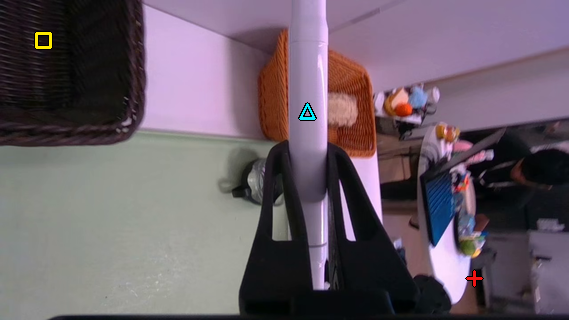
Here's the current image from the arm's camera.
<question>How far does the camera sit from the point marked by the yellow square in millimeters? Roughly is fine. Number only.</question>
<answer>281</answer>
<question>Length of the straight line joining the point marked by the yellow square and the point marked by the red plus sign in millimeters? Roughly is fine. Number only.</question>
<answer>3447</answer>
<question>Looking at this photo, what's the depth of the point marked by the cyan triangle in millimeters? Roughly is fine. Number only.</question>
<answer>112</answer>
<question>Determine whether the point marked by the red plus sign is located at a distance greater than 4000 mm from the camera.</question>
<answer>no</answer>
